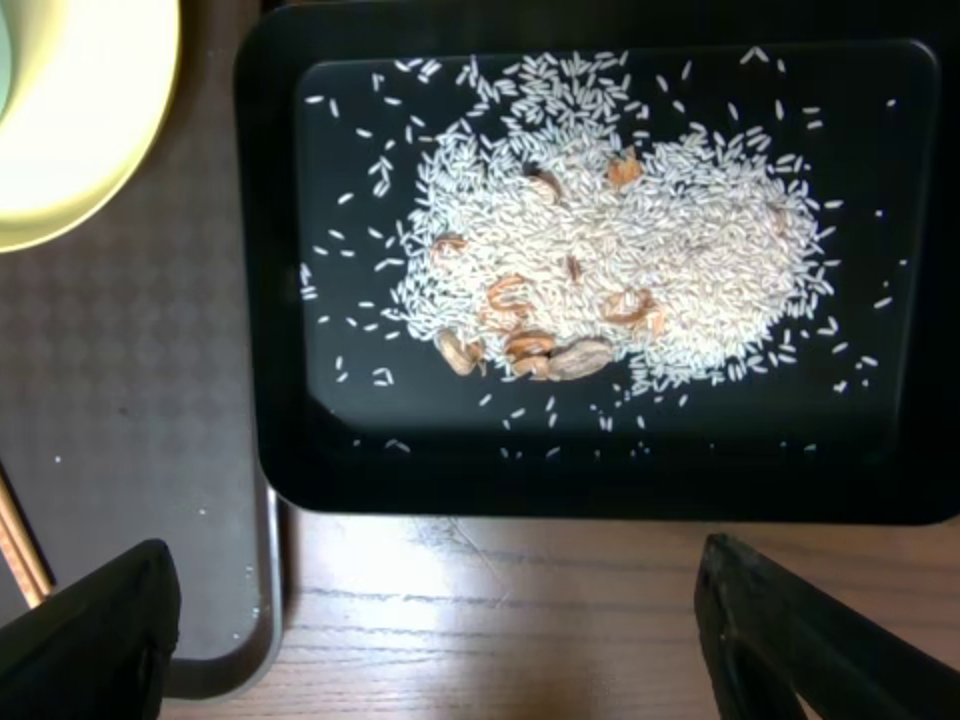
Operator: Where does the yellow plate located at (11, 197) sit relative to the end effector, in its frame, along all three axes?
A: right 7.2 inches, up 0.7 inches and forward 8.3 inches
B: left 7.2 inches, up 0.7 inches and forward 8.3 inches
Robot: B
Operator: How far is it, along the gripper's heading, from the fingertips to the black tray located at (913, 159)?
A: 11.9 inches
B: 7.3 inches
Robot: B
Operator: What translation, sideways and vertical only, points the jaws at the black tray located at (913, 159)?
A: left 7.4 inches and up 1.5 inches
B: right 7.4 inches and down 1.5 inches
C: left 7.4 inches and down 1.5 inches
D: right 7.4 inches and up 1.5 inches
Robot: D
